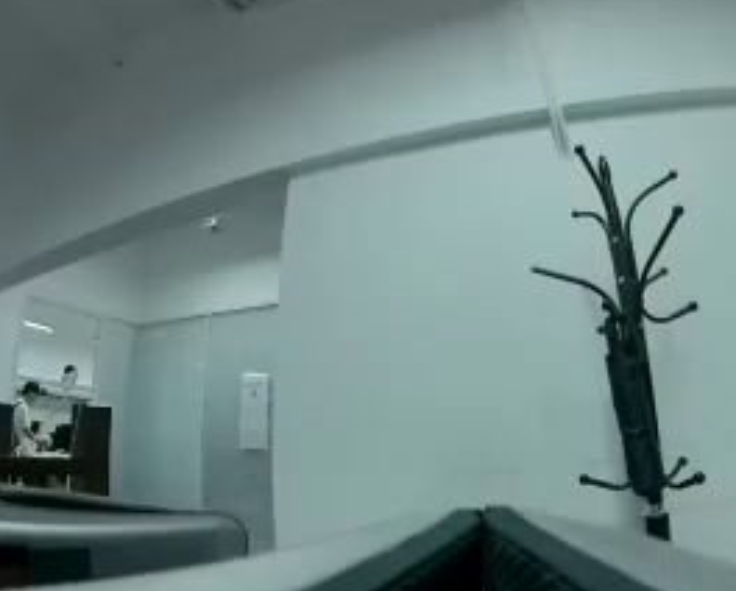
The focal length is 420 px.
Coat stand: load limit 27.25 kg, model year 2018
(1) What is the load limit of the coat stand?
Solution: The coat stand has a load limit of 27.25 kg.
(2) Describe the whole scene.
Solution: This is a tilted indoor view of a room with pale walls and a dark coat stand with curved hooks on the right. On the left, an opening shows another area with glass panels, a white sign-like panel and a person near dark furniture. Dark and grey objects fill the bottom edge of the view.
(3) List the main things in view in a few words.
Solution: Coat stand, pale walls, wall notice, glass panels, person, dark furniture
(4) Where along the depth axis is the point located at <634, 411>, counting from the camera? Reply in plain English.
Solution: 66 centimeters or so.
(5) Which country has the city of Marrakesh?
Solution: Marrakesh is in Morocco.
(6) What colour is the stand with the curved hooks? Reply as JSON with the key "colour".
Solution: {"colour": "black"}
